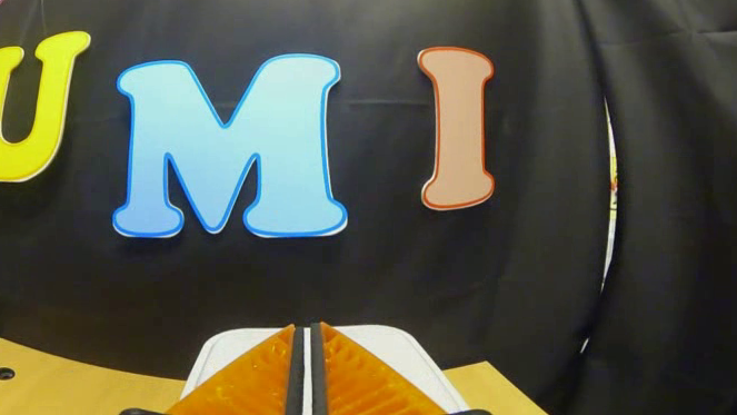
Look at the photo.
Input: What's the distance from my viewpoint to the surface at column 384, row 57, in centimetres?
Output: About 51.7 centimetres.
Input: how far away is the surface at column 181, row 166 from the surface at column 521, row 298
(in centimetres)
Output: About 66.9 centimetres.
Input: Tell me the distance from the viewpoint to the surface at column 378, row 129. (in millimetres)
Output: About 526 millimetres.
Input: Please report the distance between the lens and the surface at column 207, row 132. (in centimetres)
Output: About 45.4 centimetres.
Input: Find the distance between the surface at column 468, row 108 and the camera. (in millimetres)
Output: About 563 millimetres.
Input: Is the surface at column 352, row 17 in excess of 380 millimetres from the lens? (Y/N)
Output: Y.
